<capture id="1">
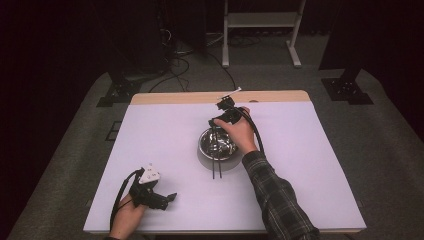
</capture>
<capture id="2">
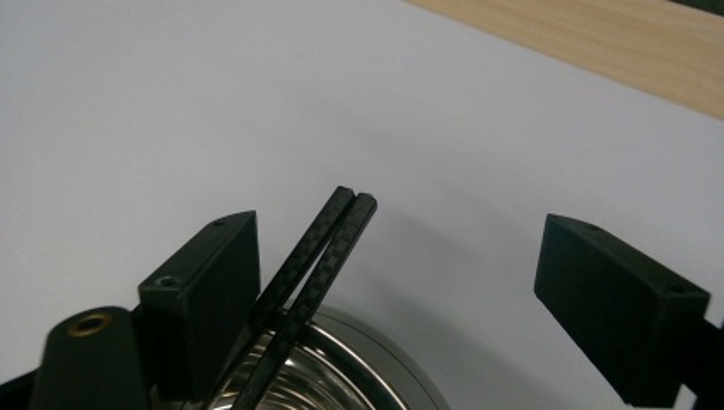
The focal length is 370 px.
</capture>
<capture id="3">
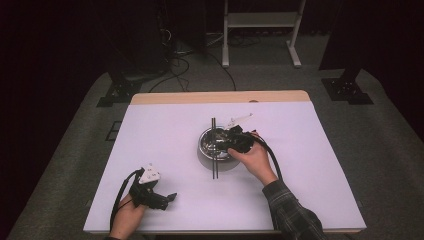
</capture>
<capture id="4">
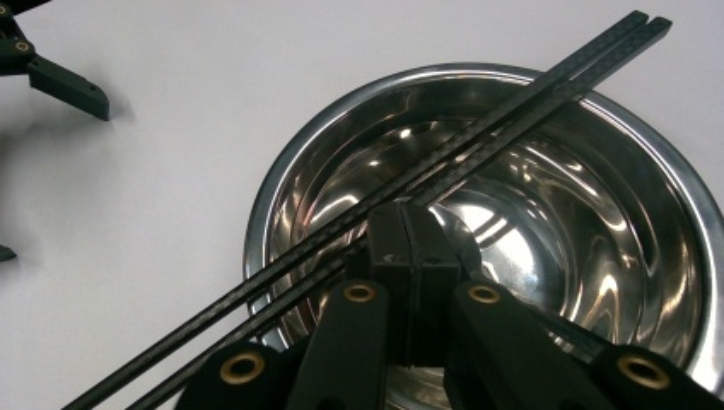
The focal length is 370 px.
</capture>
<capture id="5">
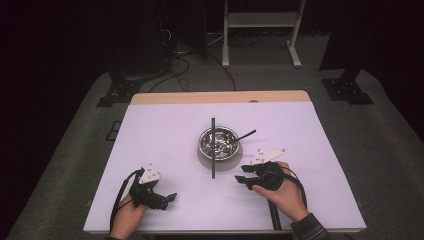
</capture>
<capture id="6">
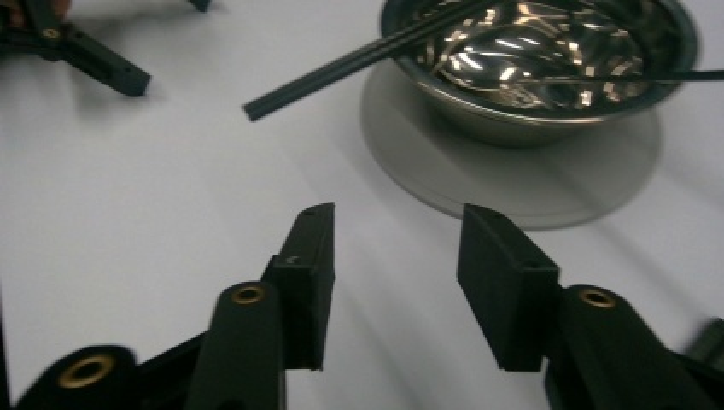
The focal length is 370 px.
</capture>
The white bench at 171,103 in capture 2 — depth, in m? 0.208 metres
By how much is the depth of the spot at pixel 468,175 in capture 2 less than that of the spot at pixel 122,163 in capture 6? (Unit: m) 0.034 metres
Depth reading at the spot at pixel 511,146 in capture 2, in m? 0.176 metres
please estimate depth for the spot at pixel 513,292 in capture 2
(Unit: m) 0.150 metres
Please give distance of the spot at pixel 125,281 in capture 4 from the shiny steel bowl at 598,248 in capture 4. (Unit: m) 0.203 metres
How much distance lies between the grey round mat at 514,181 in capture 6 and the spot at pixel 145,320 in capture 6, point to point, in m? 0.177 metres
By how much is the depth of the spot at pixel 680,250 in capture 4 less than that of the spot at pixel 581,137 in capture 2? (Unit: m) 0.071 metres
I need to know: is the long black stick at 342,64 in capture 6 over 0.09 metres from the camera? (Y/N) Y
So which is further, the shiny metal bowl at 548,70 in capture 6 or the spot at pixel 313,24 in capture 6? the spot at pixel 313,24 in capture 6
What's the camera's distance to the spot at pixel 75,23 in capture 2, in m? 0.243 metres
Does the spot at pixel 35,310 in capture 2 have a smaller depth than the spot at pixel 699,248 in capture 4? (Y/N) N
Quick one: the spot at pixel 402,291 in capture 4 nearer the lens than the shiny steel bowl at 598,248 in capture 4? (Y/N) Y
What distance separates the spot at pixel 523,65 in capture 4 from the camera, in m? 0.211 metres
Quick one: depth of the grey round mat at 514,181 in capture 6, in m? 0.178 metres
